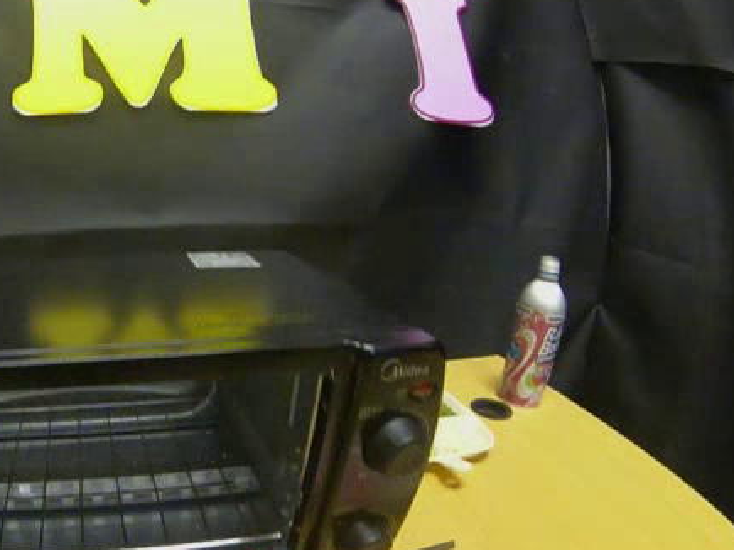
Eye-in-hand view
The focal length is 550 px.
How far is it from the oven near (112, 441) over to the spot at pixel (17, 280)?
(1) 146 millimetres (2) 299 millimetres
1
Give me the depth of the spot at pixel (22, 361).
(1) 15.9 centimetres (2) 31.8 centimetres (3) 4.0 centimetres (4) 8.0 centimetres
1
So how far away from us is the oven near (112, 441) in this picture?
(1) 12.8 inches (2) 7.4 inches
1
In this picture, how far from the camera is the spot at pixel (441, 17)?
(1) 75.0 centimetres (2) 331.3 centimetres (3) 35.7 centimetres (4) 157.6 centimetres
1
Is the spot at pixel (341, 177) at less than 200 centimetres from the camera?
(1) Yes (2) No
1
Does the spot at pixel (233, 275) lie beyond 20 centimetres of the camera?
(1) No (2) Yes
2
